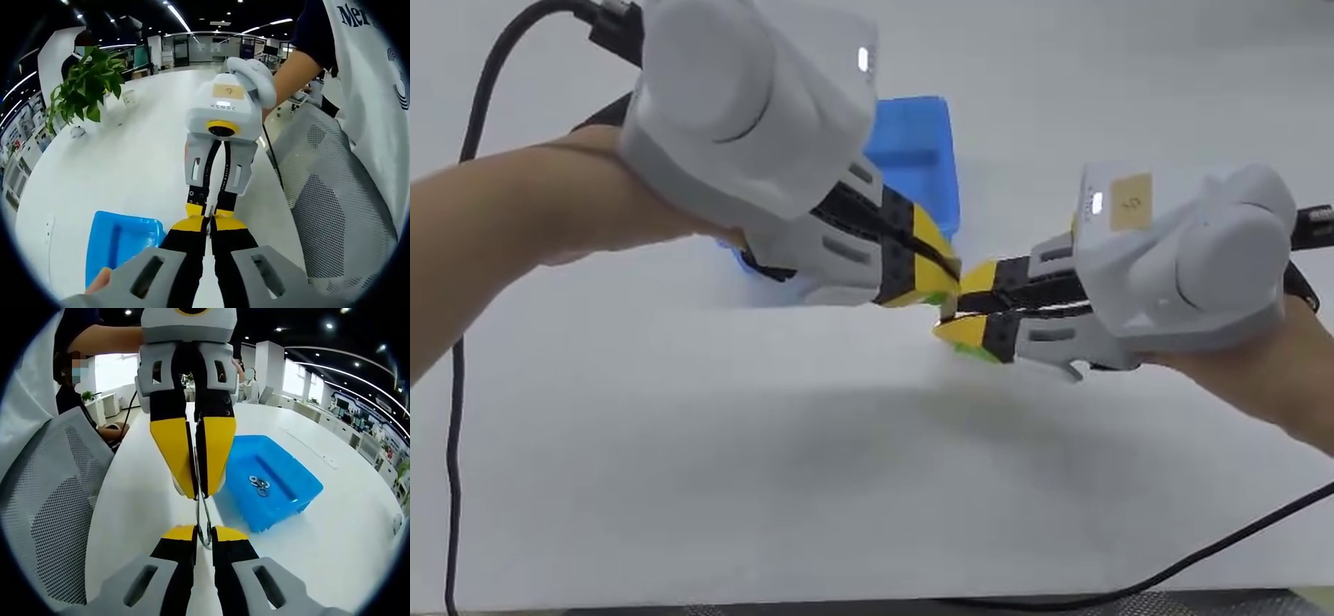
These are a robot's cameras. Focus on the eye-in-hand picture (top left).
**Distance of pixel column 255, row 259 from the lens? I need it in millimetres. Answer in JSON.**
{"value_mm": 51}

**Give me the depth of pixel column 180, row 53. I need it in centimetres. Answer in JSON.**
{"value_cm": 477.6}

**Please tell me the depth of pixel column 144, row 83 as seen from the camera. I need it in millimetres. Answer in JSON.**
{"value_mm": 994}

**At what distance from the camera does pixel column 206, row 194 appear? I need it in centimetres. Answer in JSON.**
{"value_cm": 15.7}

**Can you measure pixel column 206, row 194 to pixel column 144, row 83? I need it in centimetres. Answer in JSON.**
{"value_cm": 121.9}

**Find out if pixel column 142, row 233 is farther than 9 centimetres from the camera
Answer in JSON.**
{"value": true}

